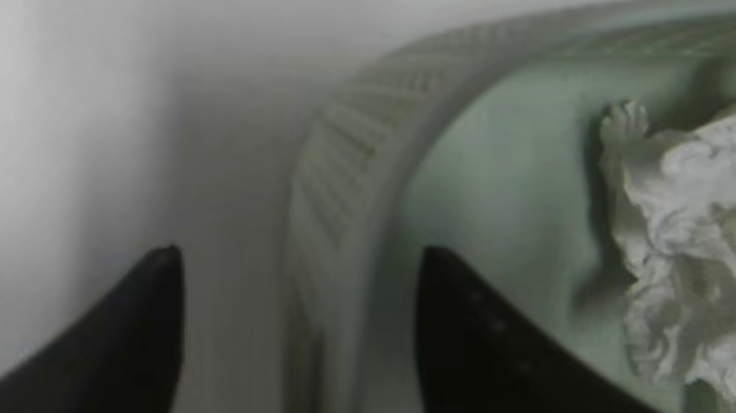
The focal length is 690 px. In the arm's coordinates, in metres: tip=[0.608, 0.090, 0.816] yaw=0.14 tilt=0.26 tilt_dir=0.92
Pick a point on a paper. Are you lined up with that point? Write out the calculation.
Paper: pixel (678, 238)
Going straight down, the gripper lands at: (260, 213)
Offset right in the picture: about 0.094 m
Offset up in the picture: about -0.002 m
Picture right, in the arm's axes = (cos(yaw), sin(yaw)) = (cos(0.14), sin(0.14)) = (0.990, 0.140)
Picture up, in the arm's axes = (-sin(yaw), cos(yaw)) = (-0.140, 0.990)
Move = offset right * picture right + offset up * picture up = 0.094 * (0.990, 0.140) + (-0.002) * (-0.140, 0.990) = (0.093, 0.011) m
New position = tip + move = (0.608, 0.090) + (0.093, 0.011) = (0.701, 0.101) m
Distance to move = sqrt(0.093^2 + 0.011^2) = 0.094 m
Lined up (within 0.02 m)? 0.094 >= 0.02, so no
